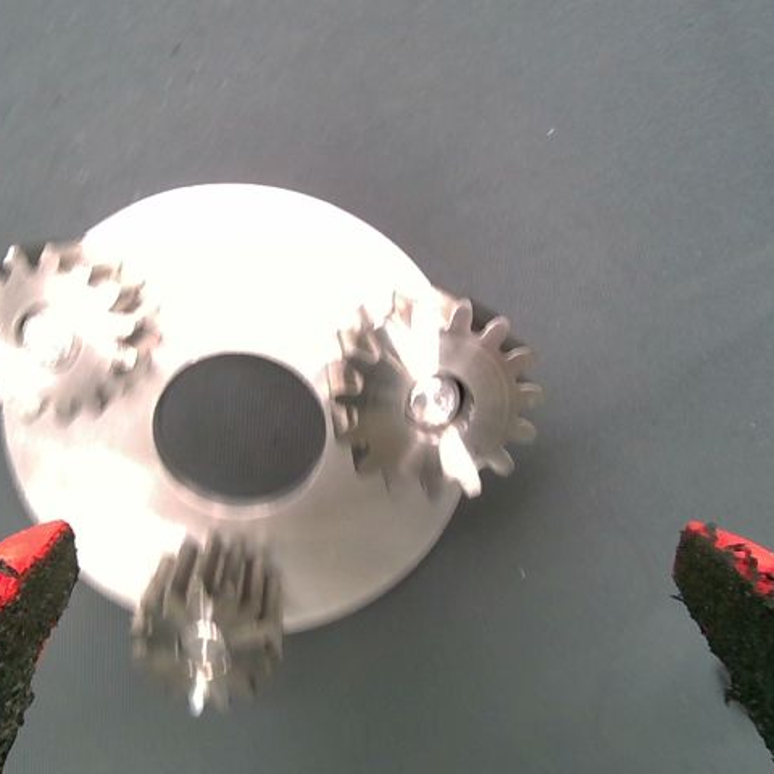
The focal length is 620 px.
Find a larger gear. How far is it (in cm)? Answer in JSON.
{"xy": [436, 405], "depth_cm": 14.8}
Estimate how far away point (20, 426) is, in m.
0.18
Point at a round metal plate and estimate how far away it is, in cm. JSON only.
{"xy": [252, 260], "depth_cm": 16.9}
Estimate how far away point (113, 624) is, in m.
0.21
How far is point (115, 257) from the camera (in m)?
0.17
